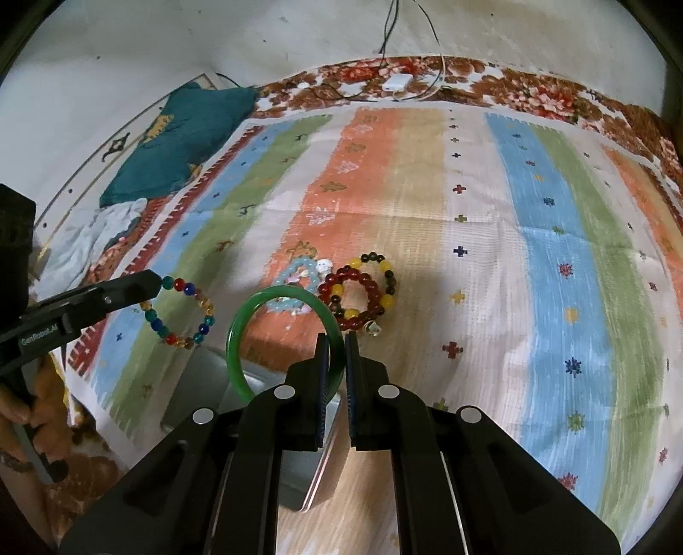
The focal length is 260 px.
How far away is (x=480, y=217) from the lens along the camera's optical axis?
0.967ft

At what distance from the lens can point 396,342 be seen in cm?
23.7

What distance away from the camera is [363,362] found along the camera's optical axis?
9.8 cm

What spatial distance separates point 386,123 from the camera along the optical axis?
0.498 m

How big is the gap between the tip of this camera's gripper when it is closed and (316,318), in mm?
145

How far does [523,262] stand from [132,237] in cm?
76.0

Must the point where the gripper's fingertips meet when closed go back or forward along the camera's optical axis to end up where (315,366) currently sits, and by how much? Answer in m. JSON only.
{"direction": "back", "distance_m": 0.036}

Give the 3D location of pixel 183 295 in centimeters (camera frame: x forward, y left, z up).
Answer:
(33.5, 23.0, -2.3)

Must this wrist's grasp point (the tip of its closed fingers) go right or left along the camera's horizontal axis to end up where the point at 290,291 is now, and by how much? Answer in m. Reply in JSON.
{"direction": "left", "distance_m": 0.027}

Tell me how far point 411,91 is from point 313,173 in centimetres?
46.2

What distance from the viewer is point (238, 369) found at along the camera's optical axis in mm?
125

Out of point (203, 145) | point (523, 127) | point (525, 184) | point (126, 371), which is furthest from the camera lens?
point (203, 145)

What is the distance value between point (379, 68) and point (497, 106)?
448 millimetres

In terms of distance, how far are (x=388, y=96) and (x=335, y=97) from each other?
0.565 ft

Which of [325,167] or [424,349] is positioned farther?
[325,167]

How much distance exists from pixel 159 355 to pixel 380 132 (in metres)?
0.553

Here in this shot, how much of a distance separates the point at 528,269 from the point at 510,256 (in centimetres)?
2.6

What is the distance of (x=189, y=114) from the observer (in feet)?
2.211

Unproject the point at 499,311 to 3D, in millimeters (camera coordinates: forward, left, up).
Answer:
(224, -157, -31)

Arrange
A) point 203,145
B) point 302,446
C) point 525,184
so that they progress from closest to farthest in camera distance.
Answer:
point 302,446 → point 525,184 → point 203,145

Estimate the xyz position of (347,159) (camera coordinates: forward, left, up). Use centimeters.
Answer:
(44.0, -1.2, 21.7)

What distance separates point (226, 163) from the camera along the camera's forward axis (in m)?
0.577

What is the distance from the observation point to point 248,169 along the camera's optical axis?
51.7 centimetres

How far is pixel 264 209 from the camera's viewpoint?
405 mm

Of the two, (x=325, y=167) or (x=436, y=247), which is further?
(x=325, y=167)

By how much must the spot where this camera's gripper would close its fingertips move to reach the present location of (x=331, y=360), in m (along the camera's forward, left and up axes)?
(-0.014, 0.005, 0.000)

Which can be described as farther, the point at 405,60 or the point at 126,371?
the point at 405,60
